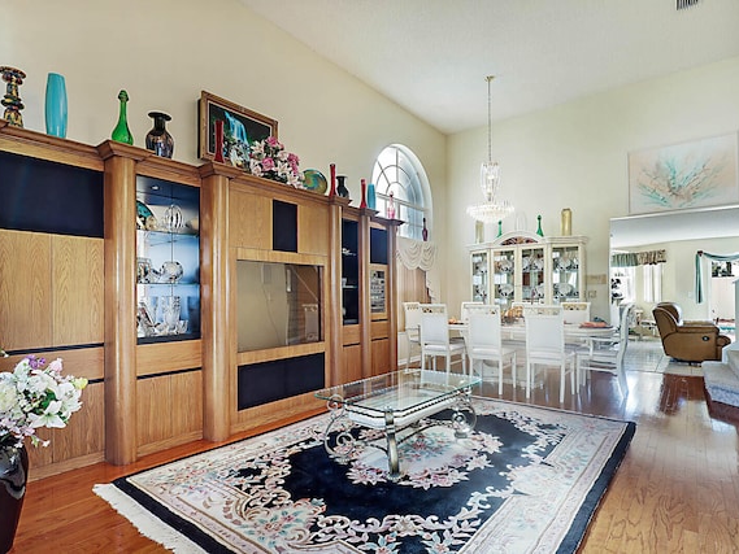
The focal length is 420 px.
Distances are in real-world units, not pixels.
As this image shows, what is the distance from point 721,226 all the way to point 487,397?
467 cm

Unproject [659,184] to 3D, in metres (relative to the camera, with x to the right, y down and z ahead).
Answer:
(3.96, -1.26, 5.67)

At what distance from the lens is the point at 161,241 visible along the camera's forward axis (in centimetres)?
319

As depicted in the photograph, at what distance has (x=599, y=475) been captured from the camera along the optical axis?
2.45 meters

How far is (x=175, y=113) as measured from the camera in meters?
3.66

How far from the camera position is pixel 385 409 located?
100 inches

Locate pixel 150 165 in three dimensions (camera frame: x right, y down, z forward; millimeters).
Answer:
(-1531, -781, 2985)

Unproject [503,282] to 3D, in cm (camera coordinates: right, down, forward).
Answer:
(212, 8, 662)

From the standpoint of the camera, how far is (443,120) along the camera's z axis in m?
6.93

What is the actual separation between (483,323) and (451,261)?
10.00ft

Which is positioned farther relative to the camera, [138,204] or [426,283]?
[426,283]

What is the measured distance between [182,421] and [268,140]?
7.97ft

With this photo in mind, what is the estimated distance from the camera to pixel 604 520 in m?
1.99

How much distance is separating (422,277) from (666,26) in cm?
434

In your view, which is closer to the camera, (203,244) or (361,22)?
(203,244)

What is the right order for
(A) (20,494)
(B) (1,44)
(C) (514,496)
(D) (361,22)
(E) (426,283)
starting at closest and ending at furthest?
1. (A) (20,494)
2. (C) (514,496)
3. (B) (1,44)
4. (D) (361,22)
5. (E) (426,283)

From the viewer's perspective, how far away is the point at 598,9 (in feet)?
13.6

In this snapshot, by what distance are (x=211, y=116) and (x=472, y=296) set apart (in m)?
4.75

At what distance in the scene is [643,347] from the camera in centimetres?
776

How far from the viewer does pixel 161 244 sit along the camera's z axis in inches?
125

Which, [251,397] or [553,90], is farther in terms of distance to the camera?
[553,90]

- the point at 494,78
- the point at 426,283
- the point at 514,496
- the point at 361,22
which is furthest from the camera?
the point at 426,283

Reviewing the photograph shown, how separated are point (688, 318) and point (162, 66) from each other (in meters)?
10.2
